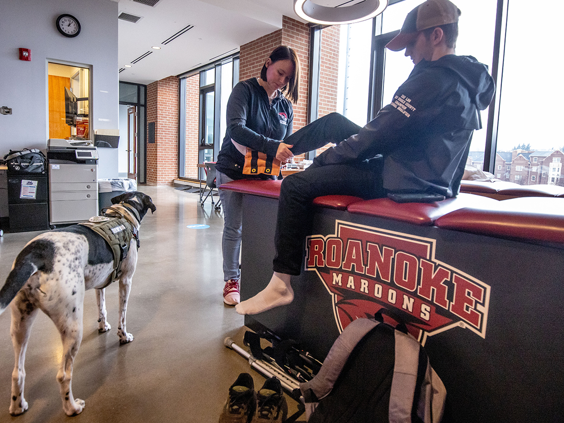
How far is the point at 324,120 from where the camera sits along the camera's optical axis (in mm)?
1633

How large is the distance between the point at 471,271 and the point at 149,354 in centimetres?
141

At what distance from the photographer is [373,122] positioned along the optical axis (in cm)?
130

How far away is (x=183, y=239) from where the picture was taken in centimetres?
397

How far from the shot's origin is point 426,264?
1.10 m

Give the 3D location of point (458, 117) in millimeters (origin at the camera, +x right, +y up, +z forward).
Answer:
(579, 313, 1221)

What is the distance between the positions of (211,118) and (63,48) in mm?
5266

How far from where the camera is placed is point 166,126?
10.2 meters

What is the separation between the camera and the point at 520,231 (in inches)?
34.7

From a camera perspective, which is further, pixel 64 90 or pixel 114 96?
pixel 64 90

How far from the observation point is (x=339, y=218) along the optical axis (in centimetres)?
134

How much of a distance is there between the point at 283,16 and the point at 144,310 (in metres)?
5.39

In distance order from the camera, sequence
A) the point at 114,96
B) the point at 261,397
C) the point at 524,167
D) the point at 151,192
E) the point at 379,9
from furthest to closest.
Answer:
the point at 151,192
the point at 114,96
the point at 524,167
the point at 379,9
the point at 261,397

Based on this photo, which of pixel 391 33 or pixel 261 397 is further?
pixel 391 33

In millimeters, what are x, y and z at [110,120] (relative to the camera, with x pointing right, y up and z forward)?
(-2569, 1356, 5082)

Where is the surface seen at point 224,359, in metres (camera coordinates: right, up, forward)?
(-0.27, -0.69, 1.63)

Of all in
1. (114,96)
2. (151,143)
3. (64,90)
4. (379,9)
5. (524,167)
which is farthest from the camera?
(151,143)

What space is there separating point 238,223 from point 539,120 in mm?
3429

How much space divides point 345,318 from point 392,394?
358 millimetres

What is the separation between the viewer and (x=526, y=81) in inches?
153

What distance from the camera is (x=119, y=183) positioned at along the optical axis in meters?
4.75

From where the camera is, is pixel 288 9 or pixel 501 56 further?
pixel 288 9

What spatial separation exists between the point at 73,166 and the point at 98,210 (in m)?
0.66
